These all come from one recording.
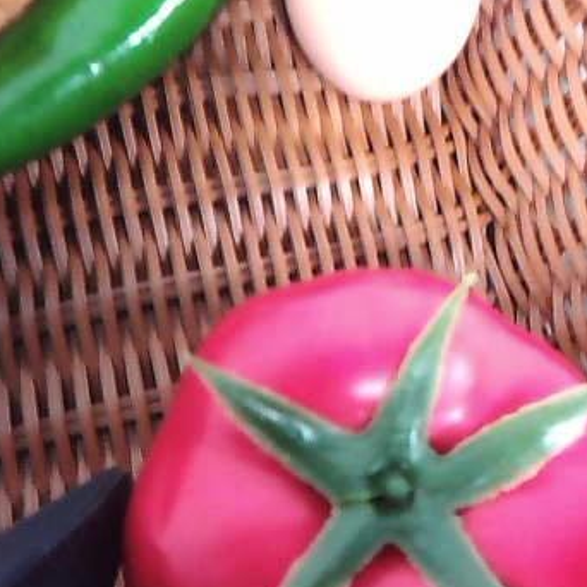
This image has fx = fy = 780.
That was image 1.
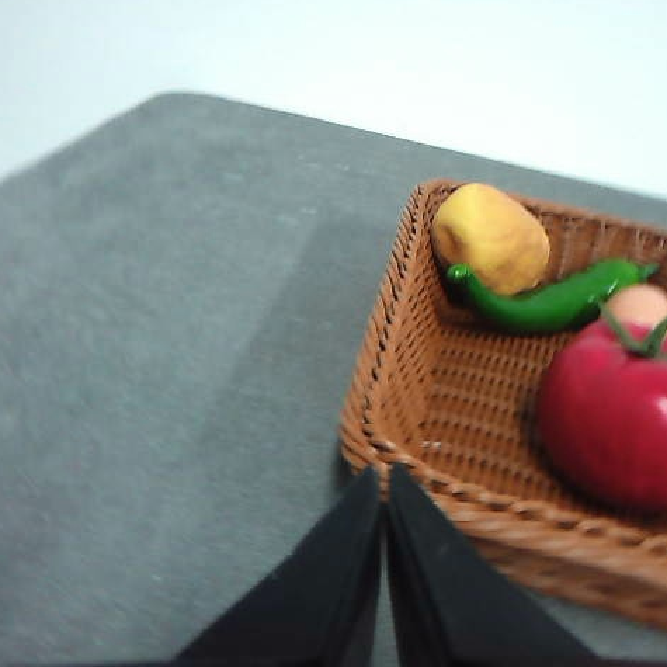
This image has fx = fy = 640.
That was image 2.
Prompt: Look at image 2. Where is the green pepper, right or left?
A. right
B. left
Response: A

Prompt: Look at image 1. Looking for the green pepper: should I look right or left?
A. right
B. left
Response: B

